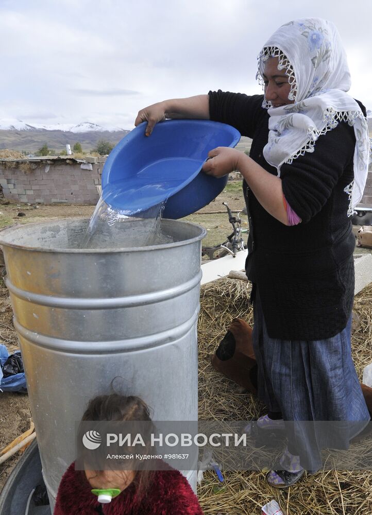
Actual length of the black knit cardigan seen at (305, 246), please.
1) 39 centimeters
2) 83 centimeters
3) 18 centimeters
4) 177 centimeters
2
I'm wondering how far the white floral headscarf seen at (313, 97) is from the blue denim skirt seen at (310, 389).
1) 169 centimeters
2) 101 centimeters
2
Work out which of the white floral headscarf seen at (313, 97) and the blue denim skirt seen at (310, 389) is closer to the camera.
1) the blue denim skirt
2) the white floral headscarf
2
